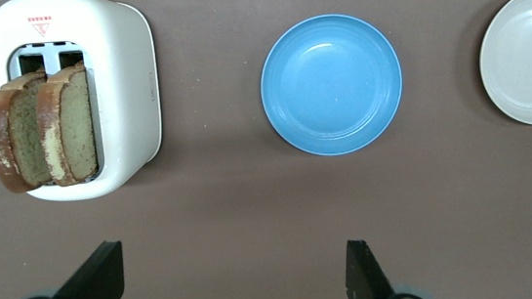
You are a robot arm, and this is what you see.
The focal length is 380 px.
nearer of the white toaster and the bread slice @ (13, 135) - The bread slice
width across the blue plate - 19.7 cm
the blue plate depth value - 54.6 cm
distance between the blue plate @ (331, 77) and the bread slice @ (13, 135) - 39.2 cm
